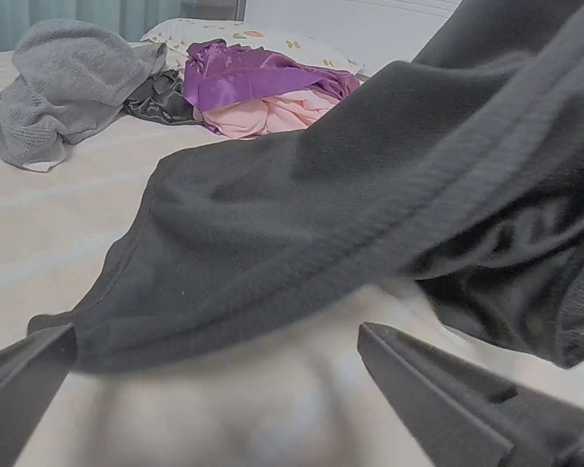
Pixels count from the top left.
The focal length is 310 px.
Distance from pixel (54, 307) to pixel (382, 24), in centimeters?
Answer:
98.3 cm
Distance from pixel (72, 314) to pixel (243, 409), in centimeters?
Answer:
9.5 cm
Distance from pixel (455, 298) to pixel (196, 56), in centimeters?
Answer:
41.5 cm
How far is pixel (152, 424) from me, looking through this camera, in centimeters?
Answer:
11.5 cm
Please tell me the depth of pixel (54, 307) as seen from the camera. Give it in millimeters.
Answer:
135 mm
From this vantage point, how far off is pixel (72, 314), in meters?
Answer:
0.131 m
